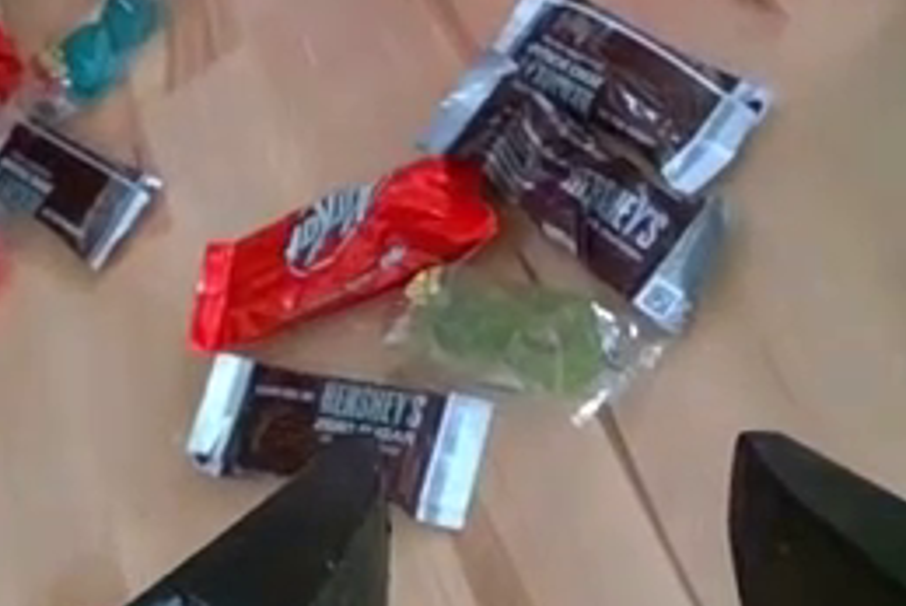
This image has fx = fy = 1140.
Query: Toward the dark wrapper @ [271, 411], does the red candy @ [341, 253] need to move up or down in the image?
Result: down
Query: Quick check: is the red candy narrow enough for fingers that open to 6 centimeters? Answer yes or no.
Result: Yes.
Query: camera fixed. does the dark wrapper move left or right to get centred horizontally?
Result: right
